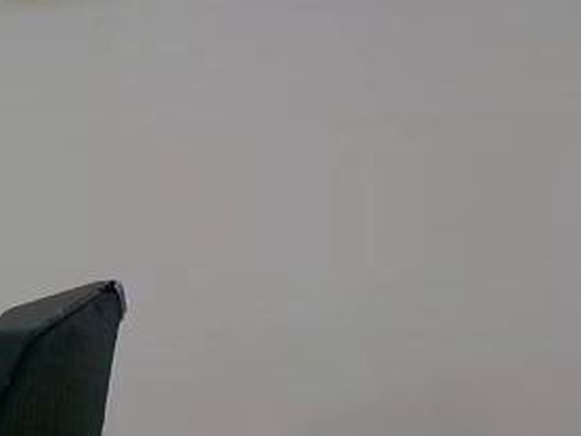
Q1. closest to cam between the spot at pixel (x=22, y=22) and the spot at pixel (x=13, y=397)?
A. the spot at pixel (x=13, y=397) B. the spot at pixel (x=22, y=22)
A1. A

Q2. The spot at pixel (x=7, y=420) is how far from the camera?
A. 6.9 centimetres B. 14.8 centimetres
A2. A

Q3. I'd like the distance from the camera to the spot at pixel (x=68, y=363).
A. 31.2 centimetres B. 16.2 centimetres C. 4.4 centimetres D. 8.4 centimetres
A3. D

